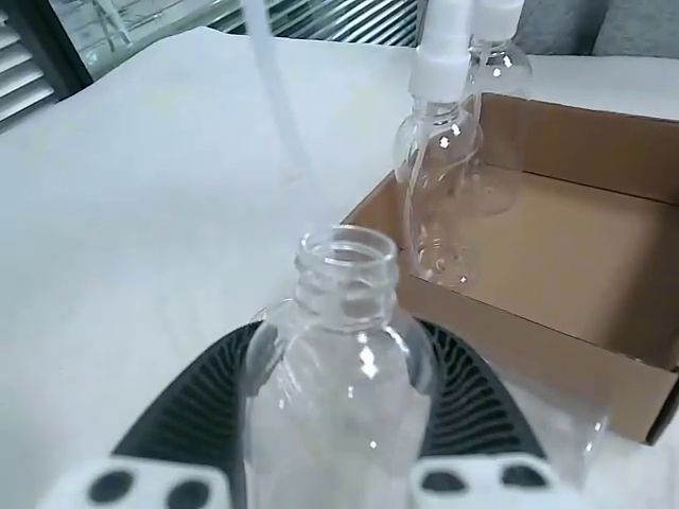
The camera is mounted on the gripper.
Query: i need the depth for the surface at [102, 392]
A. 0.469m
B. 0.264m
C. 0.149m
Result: B
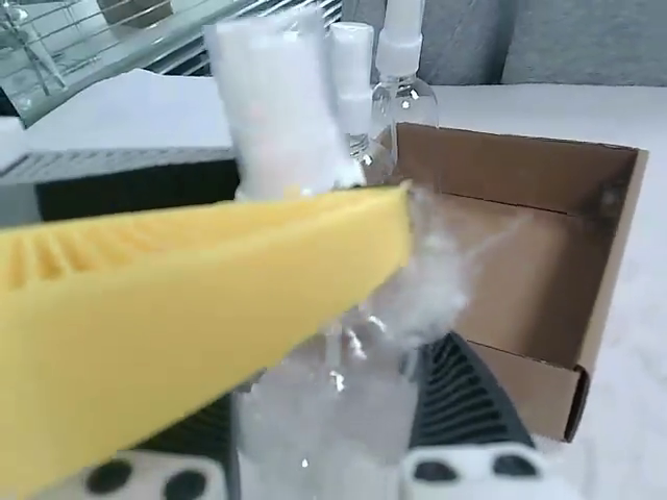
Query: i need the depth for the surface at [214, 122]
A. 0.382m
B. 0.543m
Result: B
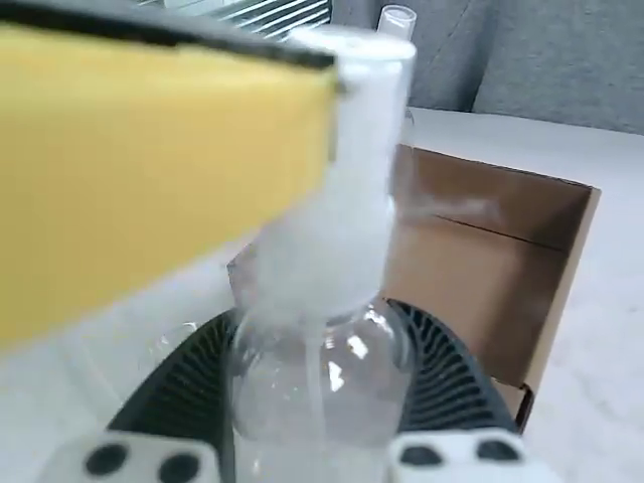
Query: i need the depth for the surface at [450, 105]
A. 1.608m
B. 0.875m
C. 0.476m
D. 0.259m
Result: C
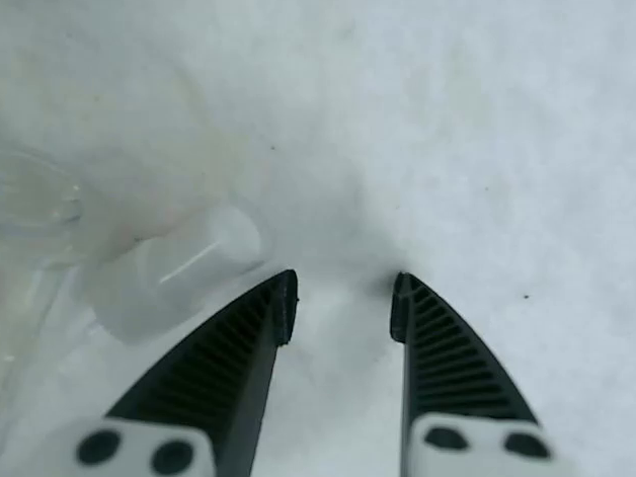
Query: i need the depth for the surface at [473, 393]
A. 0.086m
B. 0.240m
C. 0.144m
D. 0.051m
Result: A
